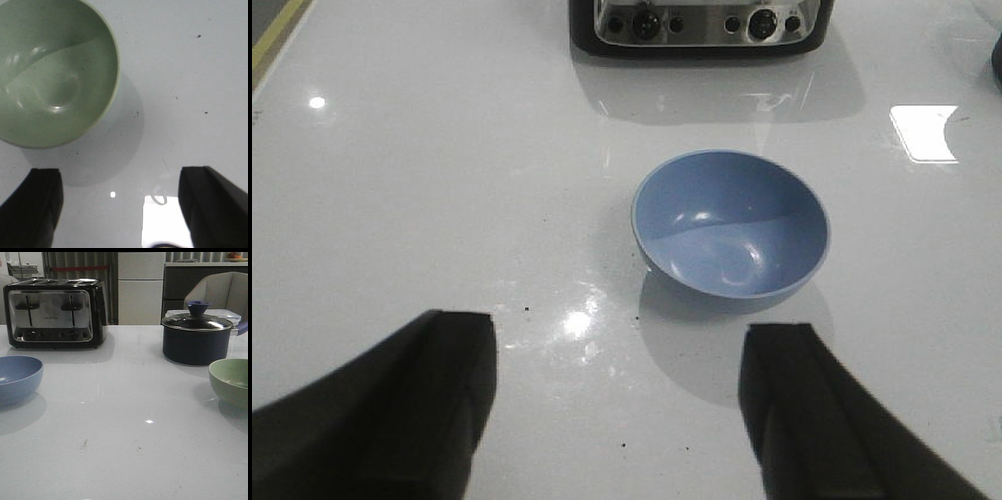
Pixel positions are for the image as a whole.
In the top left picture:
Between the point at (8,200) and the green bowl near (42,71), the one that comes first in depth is the point at (8,200).
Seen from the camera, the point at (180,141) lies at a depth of twenty-seven centimetres.
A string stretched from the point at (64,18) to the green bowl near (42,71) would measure six centimetres.
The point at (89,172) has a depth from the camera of twenty-six centimetres.
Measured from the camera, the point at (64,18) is twenty-five centimetres away.
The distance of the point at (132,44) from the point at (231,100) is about twelve centimetres.
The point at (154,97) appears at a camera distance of twenty-seven centimetres.
